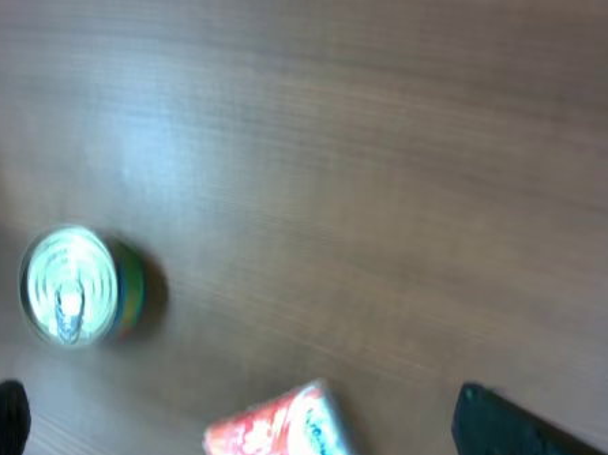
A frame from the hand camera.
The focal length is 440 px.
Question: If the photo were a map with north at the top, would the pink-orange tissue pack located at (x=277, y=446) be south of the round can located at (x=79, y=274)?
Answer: yes

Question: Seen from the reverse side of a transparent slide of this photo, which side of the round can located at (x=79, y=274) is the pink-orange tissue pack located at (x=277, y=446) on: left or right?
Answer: left

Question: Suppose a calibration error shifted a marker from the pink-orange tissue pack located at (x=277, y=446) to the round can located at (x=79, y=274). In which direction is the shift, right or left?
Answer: left

